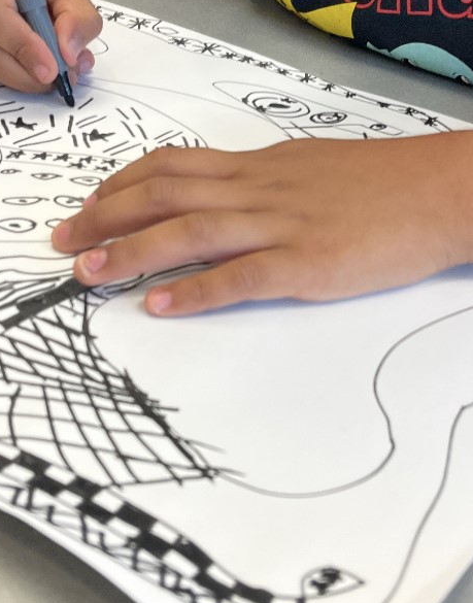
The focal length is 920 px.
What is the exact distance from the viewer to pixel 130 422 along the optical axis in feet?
1.02

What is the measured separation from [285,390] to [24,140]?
0.74 feet

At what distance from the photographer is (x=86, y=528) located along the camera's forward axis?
10.8 inches

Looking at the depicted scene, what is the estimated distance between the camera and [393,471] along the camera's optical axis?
0.29 m

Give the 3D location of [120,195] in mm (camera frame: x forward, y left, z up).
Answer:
(392, 50, 46)

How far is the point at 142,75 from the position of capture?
0.52 metres

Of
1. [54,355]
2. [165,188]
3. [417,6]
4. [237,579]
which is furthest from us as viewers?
[417,6]

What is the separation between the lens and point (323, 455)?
0.30m

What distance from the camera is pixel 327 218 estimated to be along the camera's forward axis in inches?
15.0

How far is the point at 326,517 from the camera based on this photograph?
28 cm

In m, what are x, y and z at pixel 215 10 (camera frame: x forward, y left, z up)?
(0.62, 0.01, 0.20)

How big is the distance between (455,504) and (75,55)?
0.34 meters

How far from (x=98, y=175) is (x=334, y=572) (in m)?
0.24

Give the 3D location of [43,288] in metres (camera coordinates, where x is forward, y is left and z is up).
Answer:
(0.37, 0.08, 0.01)

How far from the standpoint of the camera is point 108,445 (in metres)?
0.30

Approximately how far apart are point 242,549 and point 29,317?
0.43 ft

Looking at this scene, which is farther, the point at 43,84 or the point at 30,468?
the point at 43,84

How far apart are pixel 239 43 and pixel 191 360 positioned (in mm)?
303

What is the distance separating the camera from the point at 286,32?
597mm

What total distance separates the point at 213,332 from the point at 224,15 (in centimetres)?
33

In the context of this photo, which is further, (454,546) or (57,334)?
(57,334)

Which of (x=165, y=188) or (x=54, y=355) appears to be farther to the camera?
(x=165, y=188)

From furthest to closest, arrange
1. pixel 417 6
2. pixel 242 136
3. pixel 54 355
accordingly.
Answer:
1. pixel 417 6
2. pixel 242 136
3. pixel 54 355
